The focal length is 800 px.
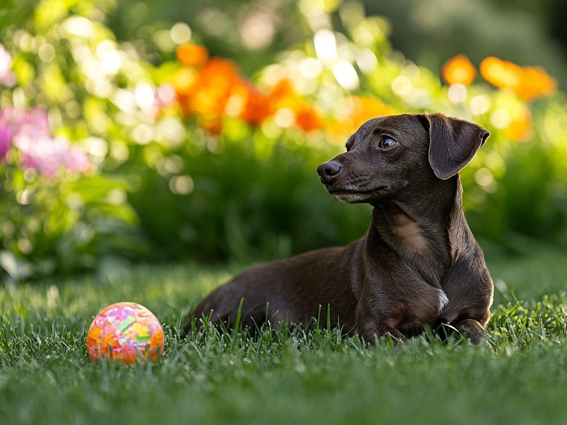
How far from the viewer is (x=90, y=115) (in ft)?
20.6

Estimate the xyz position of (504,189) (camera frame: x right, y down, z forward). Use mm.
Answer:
(1884, -196, 6817)

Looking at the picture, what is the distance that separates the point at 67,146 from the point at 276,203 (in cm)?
194

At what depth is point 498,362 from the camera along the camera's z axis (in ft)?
7.90

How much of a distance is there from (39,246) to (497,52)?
11.4 m

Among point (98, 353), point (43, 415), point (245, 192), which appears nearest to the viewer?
point (43, 415)

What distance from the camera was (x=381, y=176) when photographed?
3.16 metres

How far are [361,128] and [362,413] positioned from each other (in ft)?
5.73

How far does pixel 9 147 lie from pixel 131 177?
1.47 metres

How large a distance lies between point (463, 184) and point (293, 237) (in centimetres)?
147

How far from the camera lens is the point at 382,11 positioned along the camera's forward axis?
49.5ft

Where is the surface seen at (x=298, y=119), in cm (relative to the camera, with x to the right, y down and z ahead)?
(13, -77, 663)

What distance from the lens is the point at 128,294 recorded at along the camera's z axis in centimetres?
463

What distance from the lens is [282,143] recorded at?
274 inches

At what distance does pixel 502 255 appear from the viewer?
681 centimetres

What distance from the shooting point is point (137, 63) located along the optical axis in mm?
6753

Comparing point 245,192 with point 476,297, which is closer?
point 476,297

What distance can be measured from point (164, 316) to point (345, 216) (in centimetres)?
299

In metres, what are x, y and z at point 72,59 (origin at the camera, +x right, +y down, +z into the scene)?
(-1.57, -1.14, 5.94)

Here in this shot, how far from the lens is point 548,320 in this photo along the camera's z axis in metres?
3.25

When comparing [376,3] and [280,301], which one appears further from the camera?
[376,3]

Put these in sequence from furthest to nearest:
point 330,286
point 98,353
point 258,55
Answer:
point 258,55, point 330,286, point 98,353
